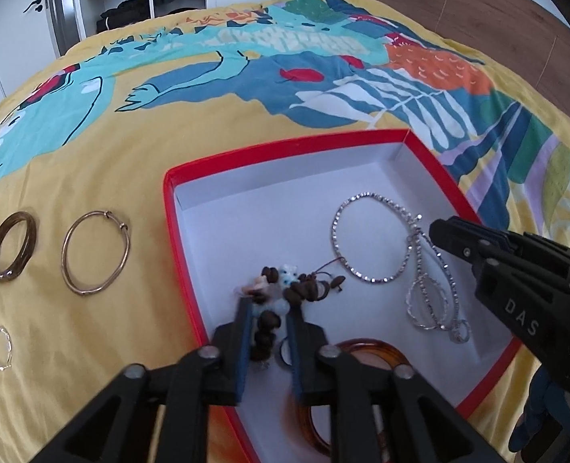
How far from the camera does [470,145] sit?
25.3cm

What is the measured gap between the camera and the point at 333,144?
17.4 centimetres

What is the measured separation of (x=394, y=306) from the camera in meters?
0.147

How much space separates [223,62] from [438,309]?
399 mm

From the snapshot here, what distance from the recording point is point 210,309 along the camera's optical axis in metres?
0.133

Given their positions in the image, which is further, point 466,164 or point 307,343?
point 466,164

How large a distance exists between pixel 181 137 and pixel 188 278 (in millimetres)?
148

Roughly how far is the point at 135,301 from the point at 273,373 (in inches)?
3.67

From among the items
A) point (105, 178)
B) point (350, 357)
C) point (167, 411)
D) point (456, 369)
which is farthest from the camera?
point (105, 178)

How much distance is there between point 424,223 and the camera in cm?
18.4

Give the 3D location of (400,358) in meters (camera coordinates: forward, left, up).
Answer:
(0.121, -0.070, -0.074)

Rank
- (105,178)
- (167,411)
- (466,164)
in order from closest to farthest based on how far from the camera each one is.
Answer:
(167,411) < (105,178) < (466,164)

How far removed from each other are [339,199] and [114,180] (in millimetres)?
189

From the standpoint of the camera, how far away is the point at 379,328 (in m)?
0.138

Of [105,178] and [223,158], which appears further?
[105,178]

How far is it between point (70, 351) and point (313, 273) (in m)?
0.173

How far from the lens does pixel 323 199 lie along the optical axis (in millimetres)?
183

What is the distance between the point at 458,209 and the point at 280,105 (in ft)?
0.649

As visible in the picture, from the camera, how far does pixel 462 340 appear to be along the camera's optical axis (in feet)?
0.452

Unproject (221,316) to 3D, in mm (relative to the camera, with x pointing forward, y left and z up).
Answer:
(131, 36, -48)

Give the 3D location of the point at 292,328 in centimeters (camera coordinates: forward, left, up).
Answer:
(9.6, -0.3, -4.0)

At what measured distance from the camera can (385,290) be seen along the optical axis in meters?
0.152

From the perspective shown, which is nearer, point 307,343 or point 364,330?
point 307,343
